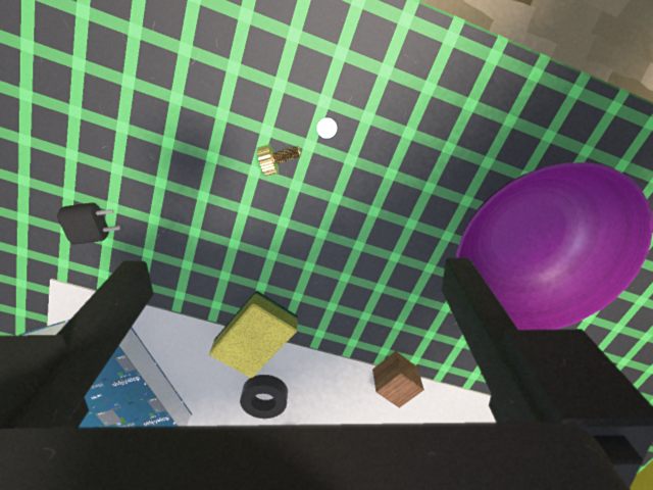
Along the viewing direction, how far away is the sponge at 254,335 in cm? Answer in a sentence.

Looking through the camera, the sponge at 254,335 is about 47.3 cm away.

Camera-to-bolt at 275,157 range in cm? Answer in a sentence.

The bolt at 275,157 sits 39.2 cm from the camera.

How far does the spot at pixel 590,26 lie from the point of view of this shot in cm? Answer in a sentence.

The spot at pixel 590,26 sits 95.5 cm from the camera.

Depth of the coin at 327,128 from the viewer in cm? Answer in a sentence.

The coin at 327,128 has a depth from the camera of 39.6 cm.

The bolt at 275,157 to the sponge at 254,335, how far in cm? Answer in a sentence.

The direct distance between the bolt at 275,157 and the sponge at 254,335 works out to 20.7 cm.

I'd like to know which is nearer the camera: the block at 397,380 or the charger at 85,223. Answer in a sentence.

In the depth comparison of the block at 397,380 and the charger at 85,223, the closer one is the charger.

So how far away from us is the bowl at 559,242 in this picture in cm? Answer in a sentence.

The camera is separated from the bowl at 559,242 by 45.4 cm.

